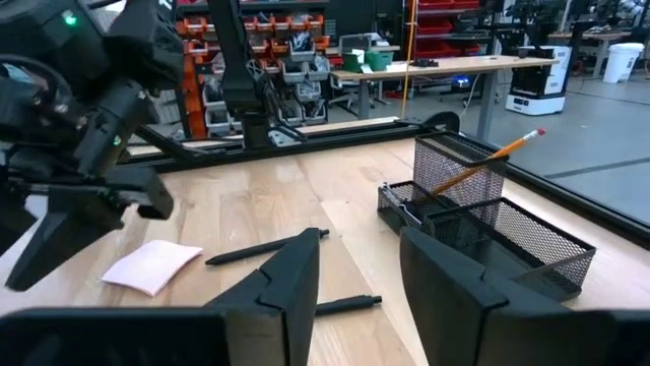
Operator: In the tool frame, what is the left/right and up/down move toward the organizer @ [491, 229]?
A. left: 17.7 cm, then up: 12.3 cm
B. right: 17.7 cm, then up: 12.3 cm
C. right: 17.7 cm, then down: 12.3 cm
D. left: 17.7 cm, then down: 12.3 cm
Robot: C.
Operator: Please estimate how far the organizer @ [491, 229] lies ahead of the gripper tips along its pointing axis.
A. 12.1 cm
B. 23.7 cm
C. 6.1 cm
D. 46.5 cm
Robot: B.
